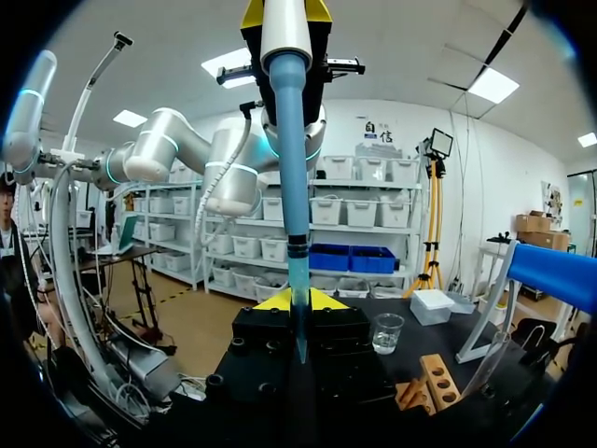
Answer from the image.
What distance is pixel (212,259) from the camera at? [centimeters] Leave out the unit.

236

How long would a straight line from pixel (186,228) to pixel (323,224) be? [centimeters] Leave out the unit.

229

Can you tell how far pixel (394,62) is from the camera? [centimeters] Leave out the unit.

138

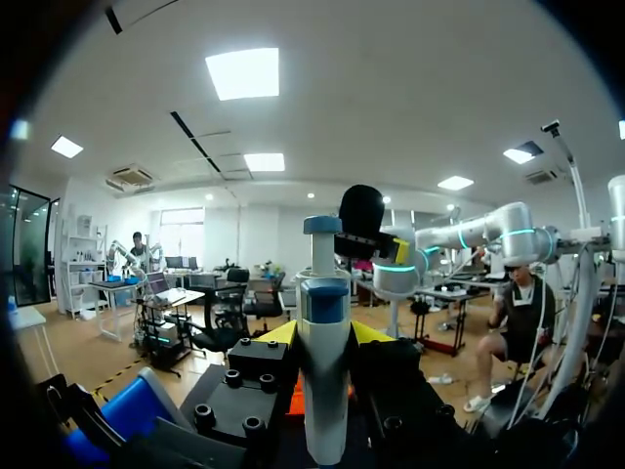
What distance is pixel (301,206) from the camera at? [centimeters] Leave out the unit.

540

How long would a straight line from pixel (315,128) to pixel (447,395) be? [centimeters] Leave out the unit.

304

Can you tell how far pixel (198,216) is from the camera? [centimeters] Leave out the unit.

494

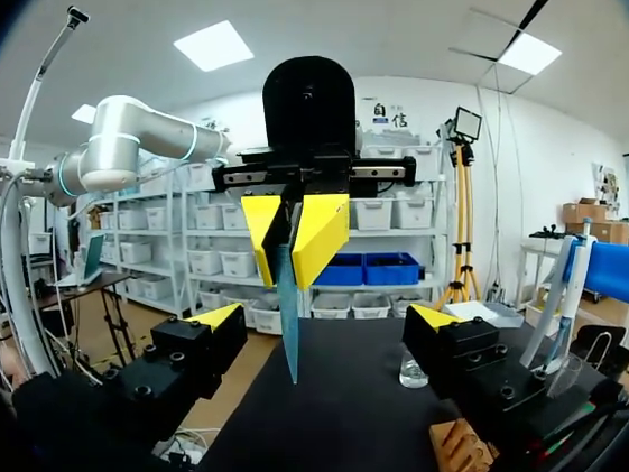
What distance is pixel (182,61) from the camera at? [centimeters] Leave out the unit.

161

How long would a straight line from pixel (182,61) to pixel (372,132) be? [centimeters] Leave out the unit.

215

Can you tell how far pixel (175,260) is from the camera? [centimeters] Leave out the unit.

239

